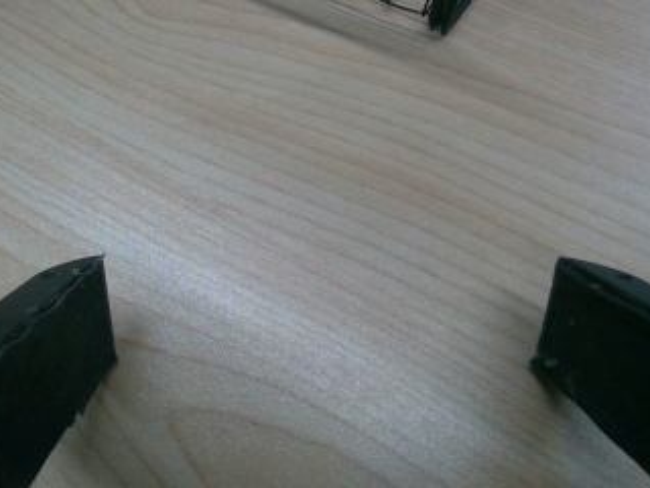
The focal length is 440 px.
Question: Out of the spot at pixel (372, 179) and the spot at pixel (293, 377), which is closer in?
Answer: Closer: the spot at pixel (293, 377)

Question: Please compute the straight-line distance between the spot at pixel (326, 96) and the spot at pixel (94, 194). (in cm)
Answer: approx 7.1 centimeters

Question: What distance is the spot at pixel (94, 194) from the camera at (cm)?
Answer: Its depth is about 11.1 centimeters.

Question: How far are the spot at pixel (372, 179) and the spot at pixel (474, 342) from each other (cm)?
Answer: Somewhere around 4.8 centimeters.

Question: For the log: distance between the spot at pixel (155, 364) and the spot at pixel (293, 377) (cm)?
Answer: My estimate is 3.0 centimeters.

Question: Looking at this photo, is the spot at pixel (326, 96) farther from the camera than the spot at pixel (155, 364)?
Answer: yep

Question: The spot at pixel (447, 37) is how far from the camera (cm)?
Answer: Depth: 14.8 centimeters.

